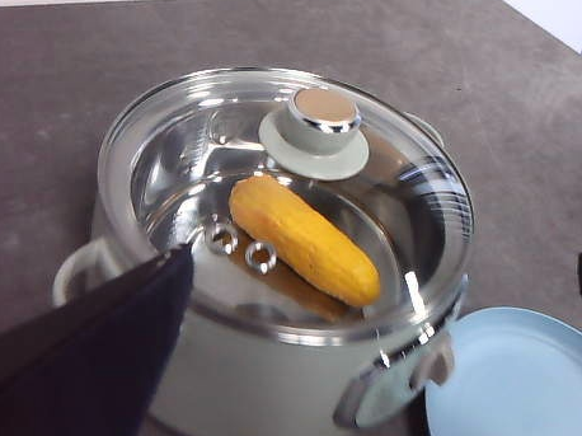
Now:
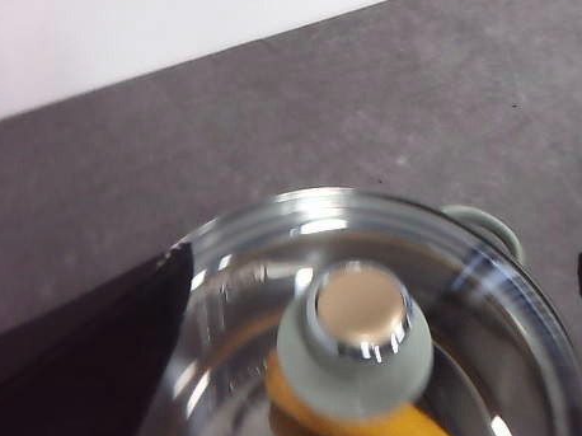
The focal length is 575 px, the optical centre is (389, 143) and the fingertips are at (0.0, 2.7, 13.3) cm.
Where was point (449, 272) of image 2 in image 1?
[385, 148]
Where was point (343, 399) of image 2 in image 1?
[300, 162]
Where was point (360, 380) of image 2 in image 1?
[314, 153]
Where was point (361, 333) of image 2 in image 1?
[322, 120]
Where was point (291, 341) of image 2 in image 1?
[271, 131]
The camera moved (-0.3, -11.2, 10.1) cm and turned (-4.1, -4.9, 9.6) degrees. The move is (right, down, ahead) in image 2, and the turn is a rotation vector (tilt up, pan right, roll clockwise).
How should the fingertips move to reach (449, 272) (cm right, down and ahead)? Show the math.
Match in image 1: (385, 148)
Lens distortion: small
Without the rotation = (385, 148) rotated by (4.1, 4.9, -9.6) degrees = (432, 103)
Parallax in y = 103 - 272 = -169 px
Pixels from centre = 103 - 143 = -40 px
Depth = (focal length · move down - pixels from centre · move ahead) / parallax = (575 · (-11.2) - (-40) · 10.1) / (-169) = (-6440 - (-404)) / (-169) = -6036 / (-169) = 35.7 cm
Right of the camera = (x - centre x) · depth / focal length = (449 - 389) · 35.7 / 575 = 3.7 cm
Down from the camera = (y - centre y) · depth / focal length = (272 - 143) · 35.7 / 575 = 8.0 cm
From the fingertips = (right, down, depth) - fingertips = (3.7, 8.0, 35.7) - (0.0, 2.7, 13.3) = (3.7, 5.3, 22.4) cm
Would closing now pinch that exact spot? no
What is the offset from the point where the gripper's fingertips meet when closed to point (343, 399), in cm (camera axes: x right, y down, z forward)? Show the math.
Match in image 1: (300, 162)
Lens distortion: small
Without the rotation = (300, 162) rotated by (4.1, 4.9, -9.6) degrees = (351, 131)
Parallax in y = 131 - 399 = -268 px
Pixels from centre = 131 - 143 = -12 px
Depth = (focal length · move down - pixels from centre · move ahead) / parallax = (575 · (-11.2) - (-12) · 10.1) / (-268) = (-6440 - (-121.2)) / (-268) = -6318.8 / (-268) = 23.6 cm
Right of the camera = (x - centre x) · depth / focal length = (343 - 389) · 23.6 / 575 = -1.9 cm
Down from the camera = (y - centre y) · depth / focal length = (399 - 143) · 23.6 / 575 = 10.5 cm
From the fingertips = (right, down, depth) - fingertips = (-1.9, 10.5, 23.6) - (0.0, 2.7, 13.3) = (-1.9, 7.8, 10.3) cm
Would closing now pinch that exact spot? no
